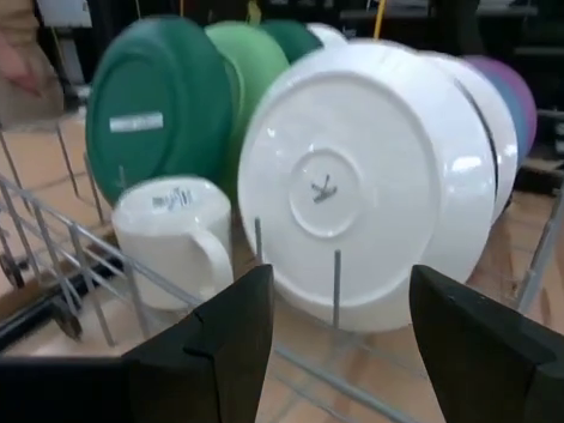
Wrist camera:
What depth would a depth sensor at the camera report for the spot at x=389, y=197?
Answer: I'd estimate 254 mm.
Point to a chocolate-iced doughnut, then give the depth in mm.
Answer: I can't see the chocolate-iced doughnut here.
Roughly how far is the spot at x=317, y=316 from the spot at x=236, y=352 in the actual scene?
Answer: Around 243 mm.
